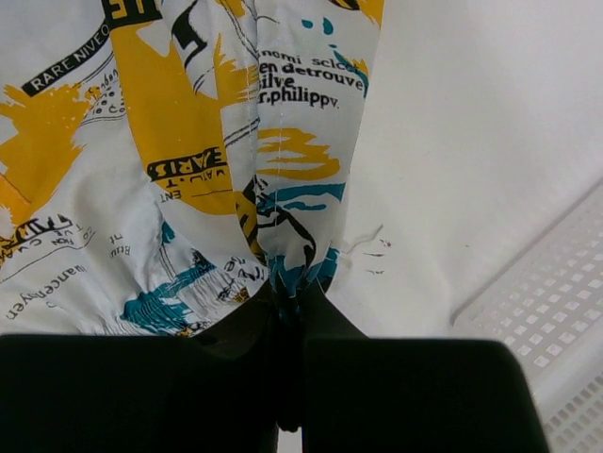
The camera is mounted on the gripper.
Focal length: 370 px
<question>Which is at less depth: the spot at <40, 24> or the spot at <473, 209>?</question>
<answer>spot at <40, 24></answer>
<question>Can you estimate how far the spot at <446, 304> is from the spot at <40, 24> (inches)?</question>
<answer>12.1</answer>
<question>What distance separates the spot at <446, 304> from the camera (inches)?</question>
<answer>11.8</answer>
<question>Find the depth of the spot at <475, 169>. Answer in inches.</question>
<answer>10.4</answer>
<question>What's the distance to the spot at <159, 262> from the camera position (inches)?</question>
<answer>7.8</answer>
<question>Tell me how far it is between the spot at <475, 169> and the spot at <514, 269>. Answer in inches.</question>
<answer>3.7</answer>
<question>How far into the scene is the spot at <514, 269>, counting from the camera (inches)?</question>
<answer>11.6</answer>
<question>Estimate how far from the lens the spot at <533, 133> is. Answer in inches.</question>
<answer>10.6</answer>
